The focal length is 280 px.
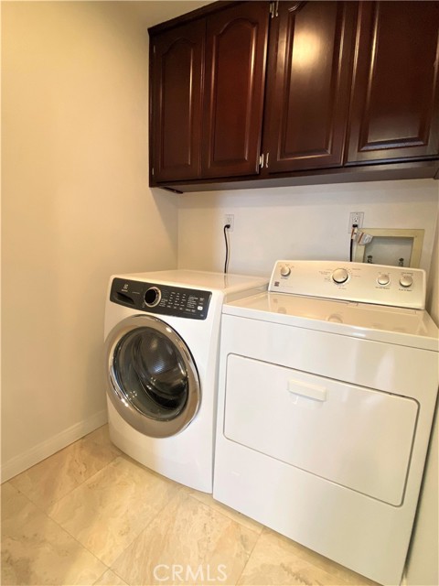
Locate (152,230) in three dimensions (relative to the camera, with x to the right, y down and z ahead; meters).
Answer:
(-0.47, -0.44, 1.96)

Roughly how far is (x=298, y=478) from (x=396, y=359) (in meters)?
0.57

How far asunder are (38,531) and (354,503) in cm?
120

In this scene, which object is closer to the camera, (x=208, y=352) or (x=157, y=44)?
(x=208, y=352)

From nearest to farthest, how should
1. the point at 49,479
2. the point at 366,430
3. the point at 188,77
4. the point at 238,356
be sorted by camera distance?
the point at 366,430 → the point at 238,356 → the point at 49,479 → the point at 188,77

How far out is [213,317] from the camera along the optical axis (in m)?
1.10

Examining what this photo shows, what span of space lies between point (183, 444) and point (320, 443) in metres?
0.59

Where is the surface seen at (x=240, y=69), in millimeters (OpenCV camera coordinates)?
(105, -1145, 1436)

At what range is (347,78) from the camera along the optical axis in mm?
1210

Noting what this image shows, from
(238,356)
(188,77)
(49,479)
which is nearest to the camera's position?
(238,356)

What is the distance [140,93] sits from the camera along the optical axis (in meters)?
1.72

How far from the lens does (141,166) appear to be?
180 centimetres

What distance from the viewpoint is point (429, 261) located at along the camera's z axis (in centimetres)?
141

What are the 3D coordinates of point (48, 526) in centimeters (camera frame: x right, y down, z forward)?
(-69, 94, 113)

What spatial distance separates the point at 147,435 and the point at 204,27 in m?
2.13

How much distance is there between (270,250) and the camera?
1.83 metres

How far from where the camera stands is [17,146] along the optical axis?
122 cm

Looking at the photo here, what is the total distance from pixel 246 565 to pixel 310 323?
36.3 inches

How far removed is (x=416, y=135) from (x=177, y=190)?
56.1 inches

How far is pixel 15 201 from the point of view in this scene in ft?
4.05

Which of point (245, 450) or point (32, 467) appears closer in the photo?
point (245, 450)

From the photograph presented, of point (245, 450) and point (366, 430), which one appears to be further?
point (245, 450)

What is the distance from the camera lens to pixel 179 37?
63.1 inches
